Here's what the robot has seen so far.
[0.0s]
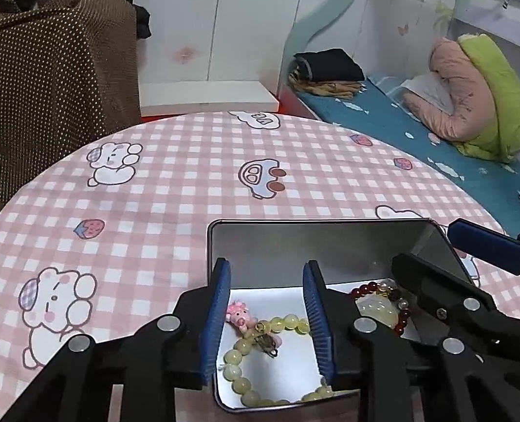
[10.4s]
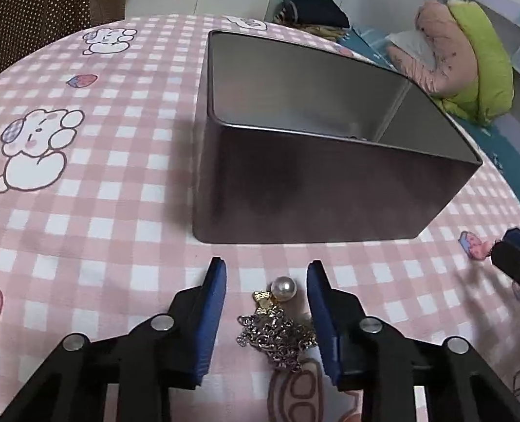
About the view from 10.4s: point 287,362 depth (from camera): 0.112m
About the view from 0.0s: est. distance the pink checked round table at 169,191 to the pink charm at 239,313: 0.136m
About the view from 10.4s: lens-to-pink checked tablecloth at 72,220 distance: 0.126m
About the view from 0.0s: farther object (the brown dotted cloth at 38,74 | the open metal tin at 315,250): The brown dotted cloth
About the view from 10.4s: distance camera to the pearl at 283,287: 0.128m
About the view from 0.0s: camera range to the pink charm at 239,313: 0.176m
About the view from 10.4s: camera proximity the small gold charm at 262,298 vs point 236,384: Point 236,384
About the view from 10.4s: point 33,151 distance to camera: 0.143m
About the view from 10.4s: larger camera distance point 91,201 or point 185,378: Point 91,201
